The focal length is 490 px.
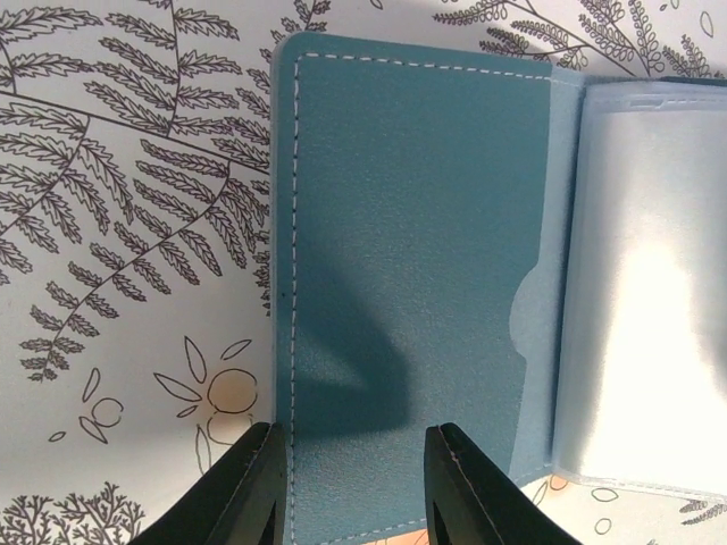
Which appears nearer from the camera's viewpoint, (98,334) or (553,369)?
(98,334)

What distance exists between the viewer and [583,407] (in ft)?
0.40

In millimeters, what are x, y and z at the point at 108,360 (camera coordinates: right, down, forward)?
(-49, 17, 93)

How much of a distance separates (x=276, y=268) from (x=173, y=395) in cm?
3.6

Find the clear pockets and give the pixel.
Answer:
(673, 284)

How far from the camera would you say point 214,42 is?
88 millimetres

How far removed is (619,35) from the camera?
11.9 cm

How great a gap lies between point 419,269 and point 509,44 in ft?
0.18

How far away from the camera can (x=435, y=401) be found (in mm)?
108

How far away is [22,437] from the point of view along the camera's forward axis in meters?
0.09

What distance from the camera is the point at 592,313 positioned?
116 millimetres

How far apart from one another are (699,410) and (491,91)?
3.64 inches

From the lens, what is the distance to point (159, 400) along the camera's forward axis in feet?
0.32

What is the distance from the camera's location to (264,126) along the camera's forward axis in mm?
94

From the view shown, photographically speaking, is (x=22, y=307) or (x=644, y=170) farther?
(x=644, y=170)

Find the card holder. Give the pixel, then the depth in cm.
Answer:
(410, 227), 9.7 cm

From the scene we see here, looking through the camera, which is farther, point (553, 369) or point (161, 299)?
point (553, 369)

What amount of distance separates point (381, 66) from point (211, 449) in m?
0.08

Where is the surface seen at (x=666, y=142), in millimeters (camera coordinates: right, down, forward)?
(65, -28, 107)
